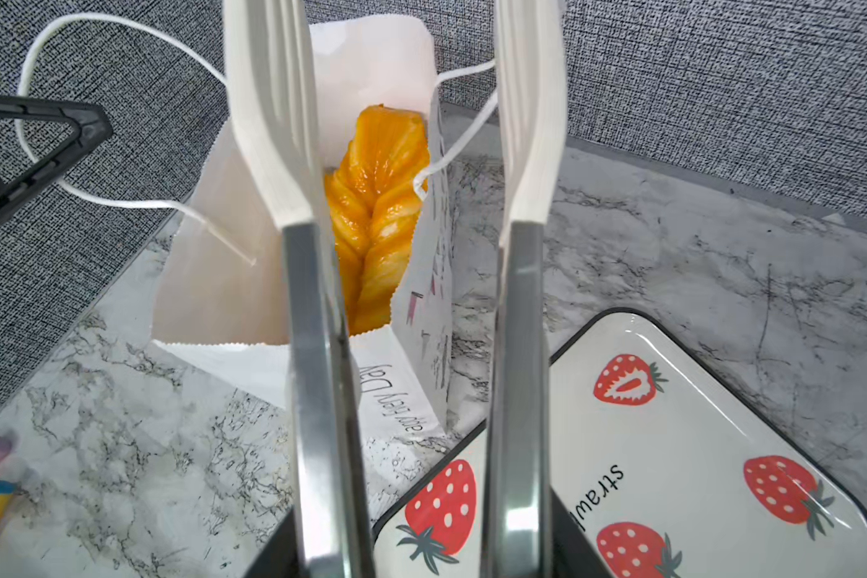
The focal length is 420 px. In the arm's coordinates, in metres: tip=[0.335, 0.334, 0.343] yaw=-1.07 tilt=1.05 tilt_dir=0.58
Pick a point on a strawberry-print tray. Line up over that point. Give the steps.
Strawberry-print tray: pixel (724, 414)
Where the gripper would land: (478, 531)
Gap right in the image ≈ 0.230 m
Gap up in the image ≈ 0.081 m
Image right, in the arm's axes = (cos(yaw), sin(yaw)) = (cos(-1.07), sin(-1.07)) = (0.480, -0.877)
Image up, in the arm's axes = (-sin(yaw), cos(yaw)) = (0.877, 0.480)
Move = gap right × image right + gap up × image up = 0.230 × (0.480, -0.877) + 0.081 × (0.877, 0.480) = (0.181, -0.163) m
Goal = tip + move = (0.335, 0.334) + (0.181, -0.163) = (0.516, 0.171) m
Length of the move = √(0.181² + (-0.163)²) = 0.244 m
Lined up to begin with (within 0.02 m)? 0.244 ≥ 0.02, so no
